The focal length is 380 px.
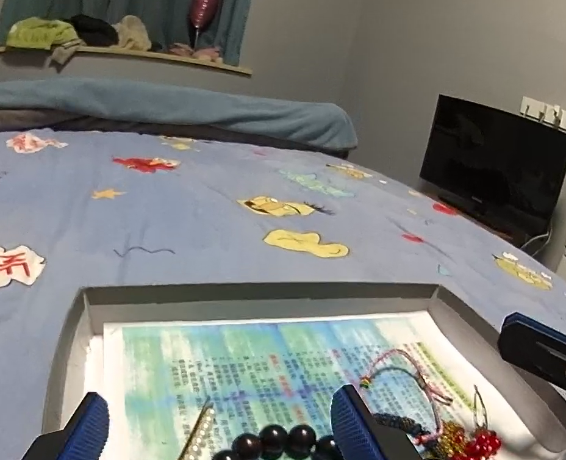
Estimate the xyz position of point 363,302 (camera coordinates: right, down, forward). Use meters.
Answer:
(0.064, 0.055, 0.288)

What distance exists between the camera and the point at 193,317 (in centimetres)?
23.5

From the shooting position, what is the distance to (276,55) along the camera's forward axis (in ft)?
7.548

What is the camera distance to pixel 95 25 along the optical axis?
6.028 ft

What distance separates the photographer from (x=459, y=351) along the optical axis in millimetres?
279

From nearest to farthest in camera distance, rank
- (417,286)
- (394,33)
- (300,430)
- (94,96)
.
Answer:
(300,430) → (417,286) → (94,96) → (394,33)

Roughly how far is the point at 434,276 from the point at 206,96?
0.915m

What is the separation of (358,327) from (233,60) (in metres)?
2.273

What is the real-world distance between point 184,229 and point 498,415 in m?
0.350

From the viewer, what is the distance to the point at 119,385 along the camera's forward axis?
175 mm

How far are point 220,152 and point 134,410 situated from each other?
79.6 cm

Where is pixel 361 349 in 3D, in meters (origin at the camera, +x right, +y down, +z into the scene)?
(0.057, 0.081, 0.252)

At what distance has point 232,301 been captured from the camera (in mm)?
244

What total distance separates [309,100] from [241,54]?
0.583 m

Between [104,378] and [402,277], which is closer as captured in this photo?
[104,378]

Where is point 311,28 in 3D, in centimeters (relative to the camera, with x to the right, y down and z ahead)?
(24.6, -139.3, 232.4)

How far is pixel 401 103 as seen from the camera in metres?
2.086

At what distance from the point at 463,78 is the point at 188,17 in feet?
6.303

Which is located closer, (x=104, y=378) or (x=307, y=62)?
(x=104, y=378)

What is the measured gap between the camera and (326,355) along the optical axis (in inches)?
9.34

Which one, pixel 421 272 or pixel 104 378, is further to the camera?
pixel 421 272

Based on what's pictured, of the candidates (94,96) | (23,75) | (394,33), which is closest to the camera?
(94,96)

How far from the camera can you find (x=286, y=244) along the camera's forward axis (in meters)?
0.417
